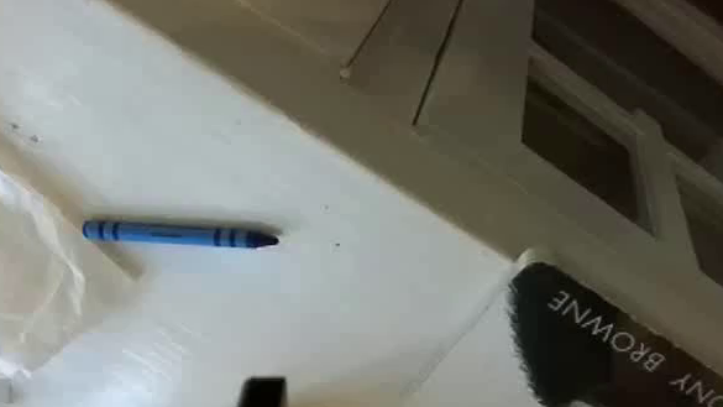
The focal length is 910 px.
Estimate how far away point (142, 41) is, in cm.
34.4
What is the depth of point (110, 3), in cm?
34.0
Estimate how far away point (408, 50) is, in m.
0.500
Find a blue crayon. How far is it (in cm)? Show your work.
Pixel: (109, 231)
Edge pixels: (83, 229), (277, 239)
Apparent size = √((277 − 83)² + (239 − 229)²) = 194 px
Real size ≈ 8.6 cm
Distance from the camera = focal length × real size ÷ apparent size = 910 × 8.6 ÷ 194 = 40.3 cm
